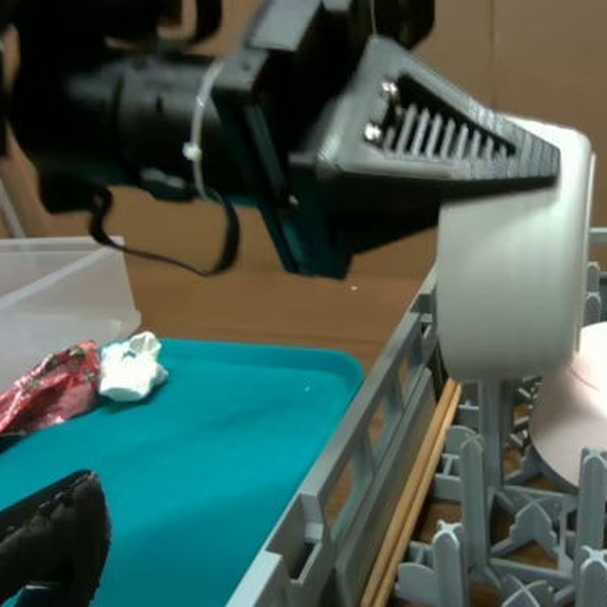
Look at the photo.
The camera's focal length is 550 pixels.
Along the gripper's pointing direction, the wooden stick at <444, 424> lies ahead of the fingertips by 22 centimetres.
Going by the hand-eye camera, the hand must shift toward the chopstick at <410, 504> down.
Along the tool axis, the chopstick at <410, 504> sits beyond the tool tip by 15 centimetres.
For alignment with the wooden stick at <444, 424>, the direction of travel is right.
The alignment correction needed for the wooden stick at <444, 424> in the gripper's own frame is 5 centimetres right and 15 centimetres down.
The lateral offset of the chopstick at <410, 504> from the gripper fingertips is 2 centimetres right.
